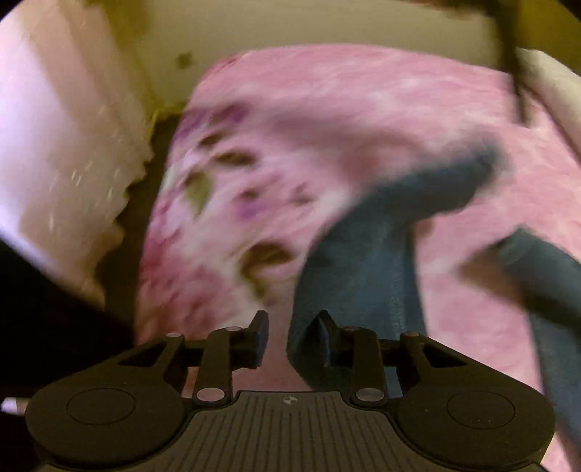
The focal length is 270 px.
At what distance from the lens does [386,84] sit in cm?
37.4

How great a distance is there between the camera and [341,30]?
49.32 inches

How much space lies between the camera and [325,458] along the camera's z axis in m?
0.04

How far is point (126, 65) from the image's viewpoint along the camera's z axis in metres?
1.17

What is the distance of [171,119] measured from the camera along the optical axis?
5.315 ft

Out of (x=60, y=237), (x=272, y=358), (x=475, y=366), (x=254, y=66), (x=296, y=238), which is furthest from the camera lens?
(x=60, y=237)

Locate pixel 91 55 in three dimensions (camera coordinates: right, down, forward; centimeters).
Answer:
(-88.3, -84.8, 74.9)

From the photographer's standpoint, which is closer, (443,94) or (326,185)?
(326,185)

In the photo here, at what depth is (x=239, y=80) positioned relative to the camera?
0.41 metres

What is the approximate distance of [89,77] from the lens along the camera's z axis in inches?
29.89

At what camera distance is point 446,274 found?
0.21 meters

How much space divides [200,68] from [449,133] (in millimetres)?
1693

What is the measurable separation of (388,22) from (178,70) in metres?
1.41

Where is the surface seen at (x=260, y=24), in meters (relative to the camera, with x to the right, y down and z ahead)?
(-0.146, -1.303, 1.215)

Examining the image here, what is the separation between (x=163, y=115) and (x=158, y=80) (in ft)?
0.88

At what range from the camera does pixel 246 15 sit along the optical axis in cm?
115.1

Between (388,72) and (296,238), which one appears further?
(388,72)

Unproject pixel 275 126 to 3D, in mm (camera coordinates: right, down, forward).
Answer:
(-12, -145, 320)

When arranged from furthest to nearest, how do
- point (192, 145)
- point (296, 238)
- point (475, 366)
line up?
1. point (192, 145)
2. point (296, 238)
3. point (475, 366)

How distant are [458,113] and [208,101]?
1.346 ft

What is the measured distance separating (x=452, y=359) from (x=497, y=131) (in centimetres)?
45.1

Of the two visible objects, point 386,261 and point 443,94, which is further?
point 443,94

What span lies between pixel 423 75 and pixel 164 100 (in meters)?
1.78
